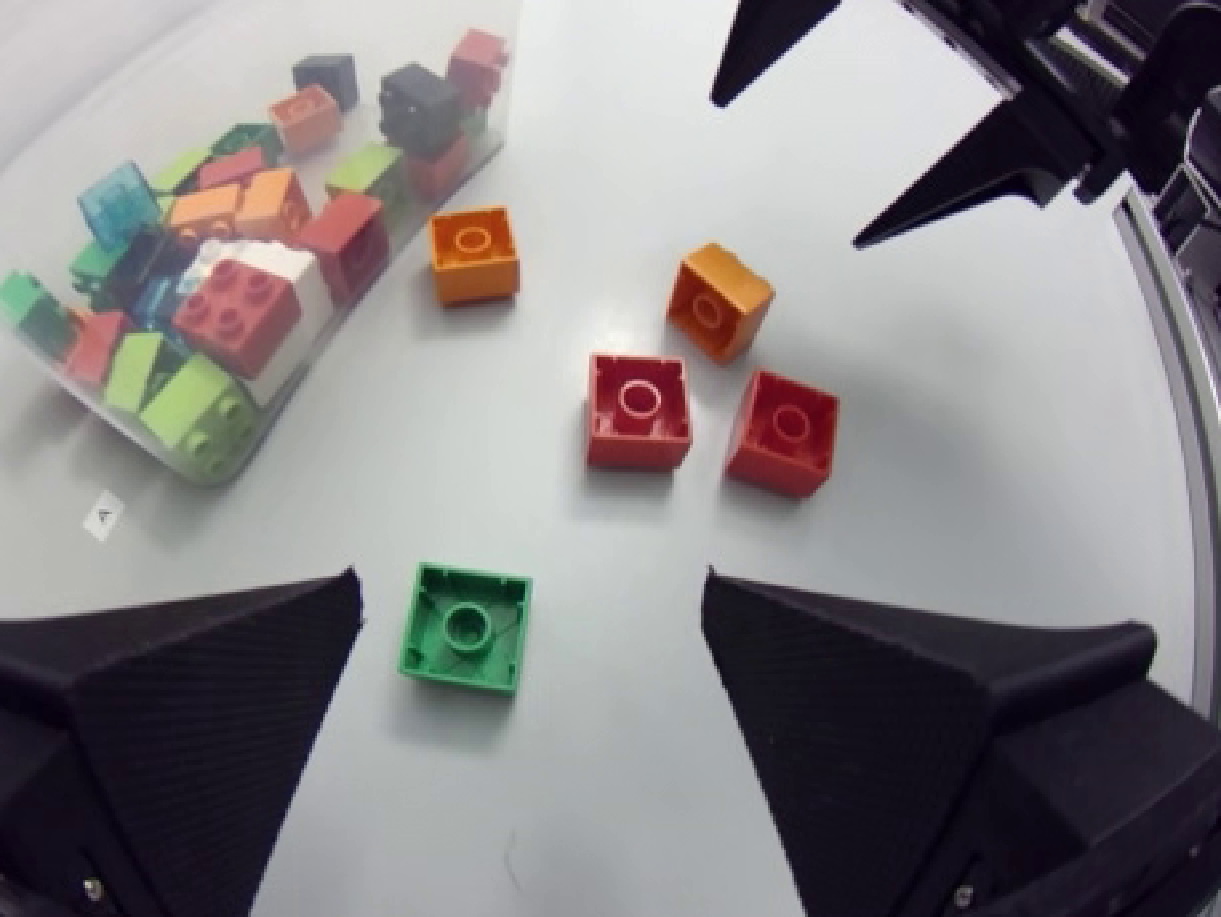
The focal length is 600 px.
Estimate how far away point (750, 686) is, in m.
0.083
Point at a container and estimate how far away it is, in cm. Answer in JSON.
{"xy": [161, 166], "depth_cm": 11.1}
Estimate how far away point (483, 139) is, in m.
0.263
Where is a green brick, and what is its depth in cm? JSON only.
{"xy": [201, 414], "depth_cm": 17.0}
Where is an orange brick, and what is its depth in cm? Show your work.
Position in the image: (475, 254)
Edge pixels: (434, 260), (515, 249)
Apparent size = sqrt((515 - 434)^2 + (260 - 249)^2) = 82 px
Real size: about 3.2 cm
Distance = focal length * real size / apparent size = 600 * 3.2 / 82 = 23.4 cm
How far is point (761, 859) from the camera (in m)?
0.138
